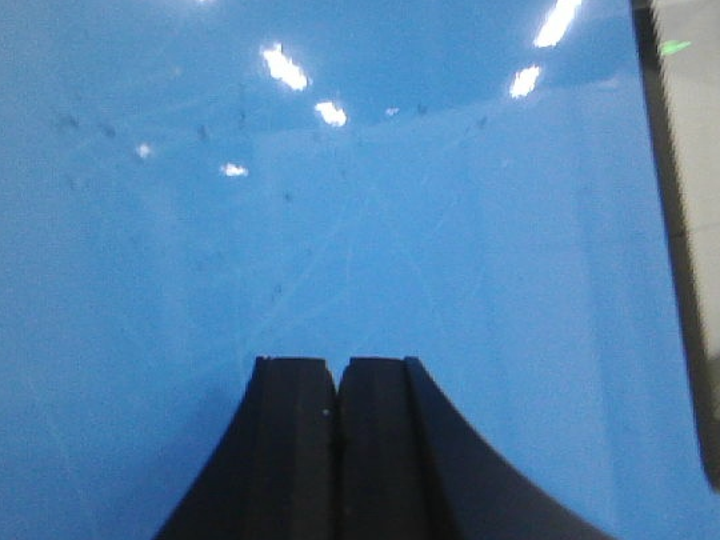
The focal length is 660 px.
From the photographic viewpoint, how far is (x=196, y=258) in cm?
15.0

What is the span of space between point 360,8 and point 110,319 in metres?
0.111

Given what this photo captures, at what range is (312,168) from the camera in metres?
0.172

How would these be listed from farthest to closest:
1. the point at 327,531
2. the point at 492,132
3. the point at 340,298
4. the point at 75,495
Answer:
the point at 492,132 → the point at 340,298 → the point at 75,495 → the point at 327,531

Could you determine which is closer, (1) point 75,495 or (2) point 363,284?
(1) point 75,495

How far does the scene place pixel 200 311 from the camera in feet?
0.491

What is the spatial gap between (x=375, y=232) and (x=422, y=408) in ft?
0.308

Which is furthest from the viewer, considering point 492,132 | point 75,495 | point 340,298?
point 492,132

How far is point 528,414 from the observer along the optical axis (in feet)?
0.725

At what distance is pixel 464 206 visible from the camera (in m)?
0.207

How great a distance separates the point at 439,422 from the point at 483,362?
121 millimetres

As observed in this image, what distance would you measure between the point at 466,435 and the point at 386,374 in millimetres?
19

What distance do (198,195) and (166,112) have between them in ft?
0.065

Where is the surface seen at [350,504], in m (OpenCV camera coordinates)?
(-0.001, 0.027, 0.077)

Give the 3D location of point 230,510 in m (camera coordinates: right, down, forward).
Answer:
(-0.014, 0.026, 0.074)

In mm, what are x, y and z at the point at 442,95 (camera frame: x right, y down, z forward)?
(25, -54, 203)

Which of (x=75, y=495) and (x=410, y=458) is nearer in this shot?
(x=410, y=458)

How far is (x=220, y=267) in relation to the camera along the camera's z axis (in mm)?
153

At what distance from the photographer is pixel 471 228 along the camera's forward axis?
0.208 metres

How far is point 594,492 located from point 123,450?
0.554 ft

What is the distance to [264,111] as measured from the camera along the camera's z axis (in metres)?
0.163

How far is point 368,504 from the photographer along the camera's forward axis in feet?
0.255

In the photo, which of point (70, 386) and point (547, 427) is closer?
point (70, 386)
